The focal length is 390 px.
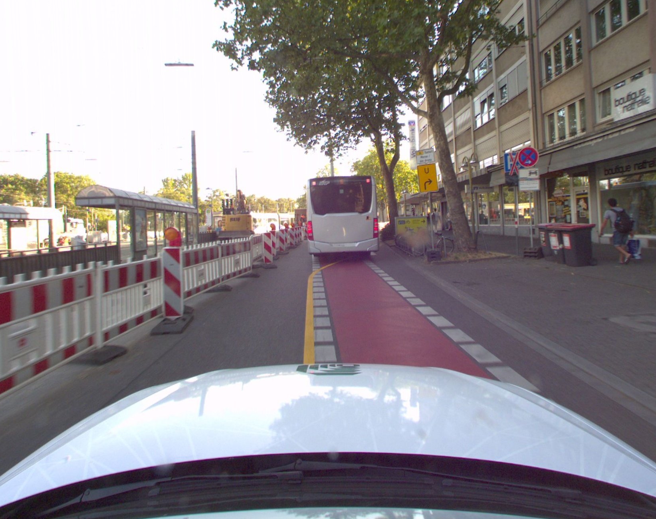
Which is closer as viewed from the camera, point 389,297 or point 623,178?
point 389,297

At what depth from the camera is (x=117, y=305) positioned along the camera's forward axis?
4923 millimetres

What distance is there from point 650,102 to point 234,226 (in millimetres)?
27234

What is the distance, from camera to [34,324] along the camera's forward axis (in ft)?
11.8

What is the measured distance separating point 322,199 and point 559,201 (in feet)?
35.4

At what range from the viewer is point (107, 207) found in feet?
56.2

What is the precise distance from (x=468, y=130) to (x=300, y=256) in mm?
17004

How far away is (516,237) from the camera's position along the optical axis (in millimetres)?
19527

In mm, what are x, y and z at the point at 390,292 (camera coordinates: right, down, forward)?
(1288, 644, 8185)

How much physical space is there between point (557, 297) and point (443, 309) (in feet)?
7.63

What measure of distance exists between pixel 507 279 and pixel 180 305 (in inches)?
280

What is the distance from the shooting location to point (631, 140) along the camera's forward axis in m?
9.65

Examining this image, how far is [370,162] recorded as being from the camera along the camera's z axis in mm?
59307

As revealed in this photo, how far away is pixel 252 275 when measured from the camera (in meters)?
11.0

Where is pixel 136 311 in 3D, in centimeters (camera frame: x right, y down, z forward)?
(-264, 69, 541)

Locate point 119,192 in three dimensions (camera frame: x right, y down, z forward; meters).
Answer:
(-8.55, -2.74, 15.57)

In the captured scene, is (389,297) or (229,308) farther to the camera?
(389,297)

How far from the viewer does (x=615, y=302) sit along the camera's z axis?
21.0 ft

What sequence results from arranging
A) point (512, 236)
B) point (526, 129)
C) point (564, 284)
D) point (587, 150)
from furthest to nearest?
1. point (512, 236)
2. point (526, 129)
3. point (587, 150)
4. point (564, 284)

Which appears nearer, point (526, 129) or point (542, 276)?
point (542, 276)

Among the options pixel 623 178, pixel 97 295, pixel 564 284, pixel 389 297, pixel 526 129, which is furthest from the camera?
pixel 526 129

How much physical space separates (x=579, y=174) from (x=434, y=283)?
39.5 feet

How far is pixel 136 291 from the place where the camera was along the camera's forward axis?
5.39 meters
